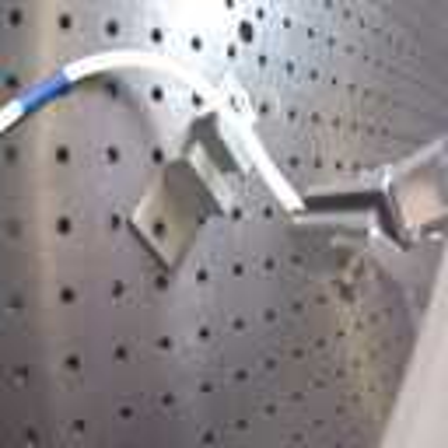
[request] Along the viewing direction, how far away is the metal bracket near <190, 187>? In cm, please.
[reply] Looks like 18.1 centimetres.
